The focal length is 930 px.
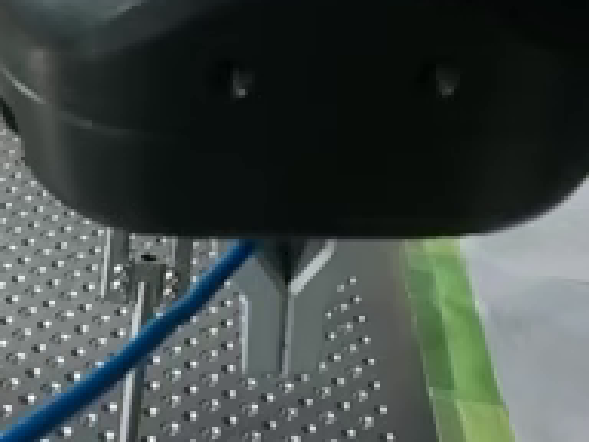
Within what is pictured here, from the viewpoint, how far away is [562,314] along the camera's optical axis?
0.613 metres

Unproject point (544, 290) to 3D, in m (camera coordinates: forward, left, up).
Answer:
(0.632, -0.165, -0.046)

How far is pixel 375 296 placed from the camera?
576 mm

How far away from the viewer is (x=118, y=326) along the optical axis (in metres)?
0.499

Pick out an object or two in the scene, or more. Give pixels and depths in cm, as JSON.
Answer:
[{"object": "post", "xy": [130, 400], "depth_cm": 37.3}]

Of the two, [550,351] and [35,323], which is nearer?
[35,323]

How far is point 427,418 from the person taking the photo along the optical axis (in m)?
0.485

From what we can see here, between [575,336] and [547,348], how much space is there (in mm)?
30

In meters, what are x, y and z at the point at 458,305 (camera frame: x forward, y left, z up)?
(0.586, -0.101, -0.053)

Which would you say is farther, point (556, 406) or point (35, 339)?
point (556, 406)

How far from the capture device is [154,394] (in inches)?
18.05

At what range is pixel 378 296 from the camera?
57.7 centimetres

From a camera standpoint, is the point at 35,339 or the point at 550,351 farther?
the point at 550,351

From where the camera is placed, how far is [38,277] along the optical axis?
52.3 centimetres

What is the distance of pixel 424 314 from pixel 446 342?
0.027 metres

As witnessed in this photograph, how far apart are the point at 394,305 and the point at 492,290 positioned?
0.080 m

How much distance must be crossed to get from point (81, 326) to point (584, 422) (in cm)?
27.9

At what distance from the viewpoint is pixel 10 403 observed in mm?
432
